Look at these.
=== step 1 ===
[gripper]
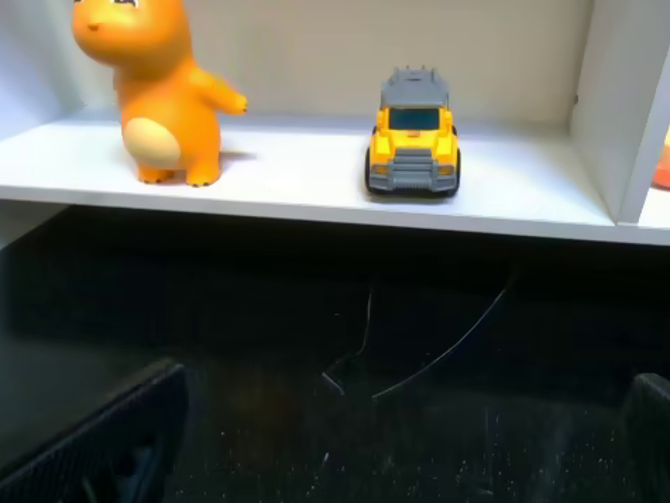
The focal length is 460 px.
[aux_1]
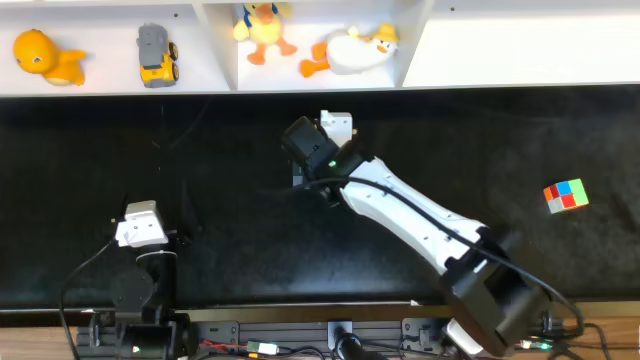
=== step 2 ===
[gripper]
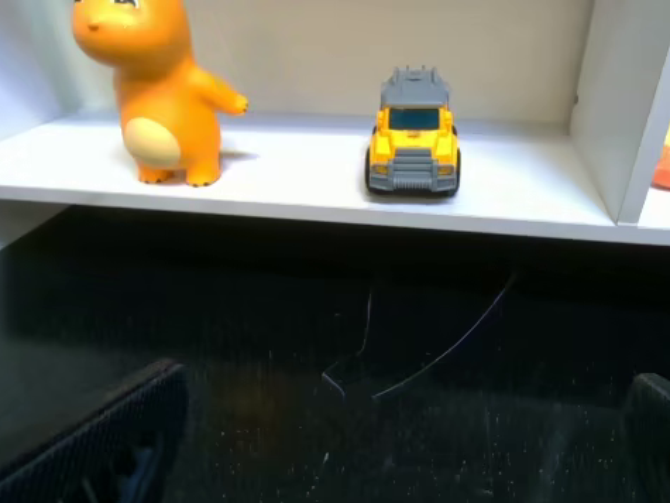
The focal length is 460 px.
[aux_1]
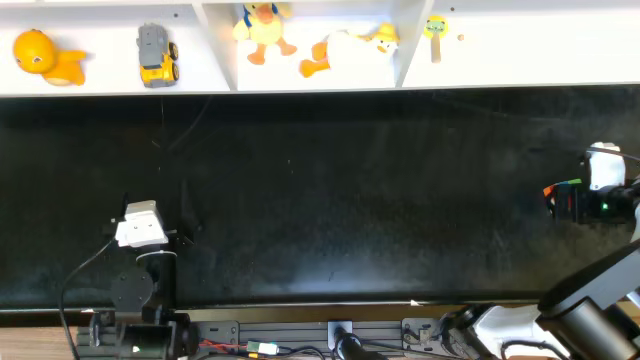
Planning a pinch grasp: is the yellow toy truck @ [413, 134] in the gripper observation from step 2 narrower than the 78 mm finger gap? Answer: Yes.
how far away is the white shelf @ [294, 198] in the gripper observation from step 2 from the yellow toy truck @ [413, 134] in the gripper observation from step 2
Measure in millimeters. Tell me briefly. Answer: roughly 93 mm
